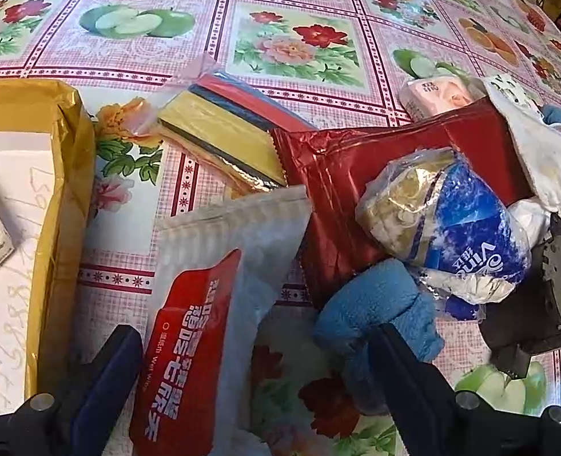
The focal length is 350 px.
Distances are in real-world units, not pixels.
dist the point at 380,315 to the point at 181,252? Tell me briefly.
Estimated: 81 mm.
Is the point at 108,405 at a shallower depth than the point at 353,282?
yes
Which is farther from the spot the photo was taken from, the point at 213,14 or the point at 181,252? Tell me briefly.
I think the point at 213,14.
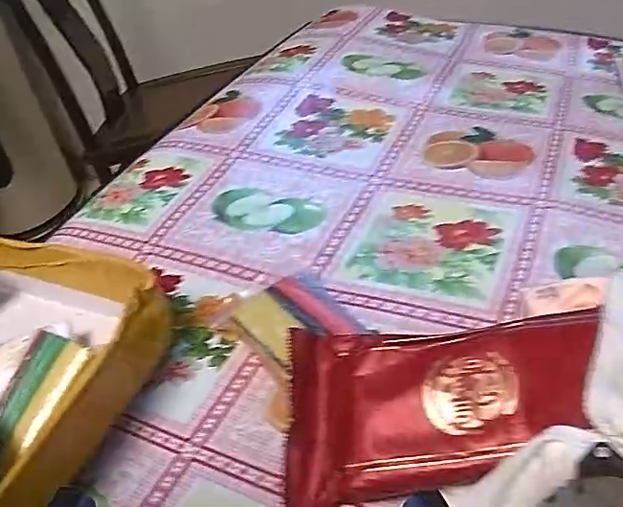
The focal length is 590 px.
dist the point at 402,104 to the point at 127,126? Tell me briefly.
Estimated: 990 mm.
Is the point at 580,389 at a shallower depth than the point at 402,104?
yes
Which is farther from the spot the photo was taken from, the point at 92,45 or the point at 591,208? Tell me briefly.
I think the point at 92,45.
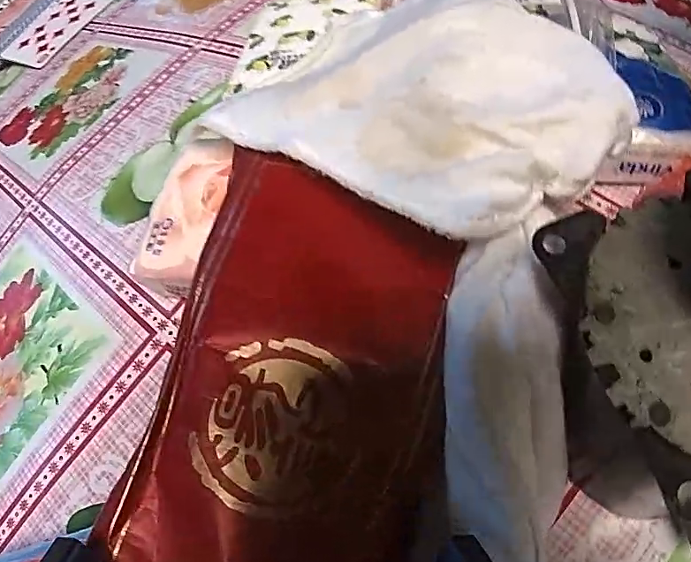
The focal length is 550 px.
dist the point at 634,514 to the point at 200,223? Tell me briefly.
Estimated: 146 mm.
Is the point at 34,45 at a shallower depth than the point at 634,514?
no
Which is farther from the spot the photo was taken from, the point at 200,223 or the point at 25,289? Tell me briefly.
I think the point at 25,289.
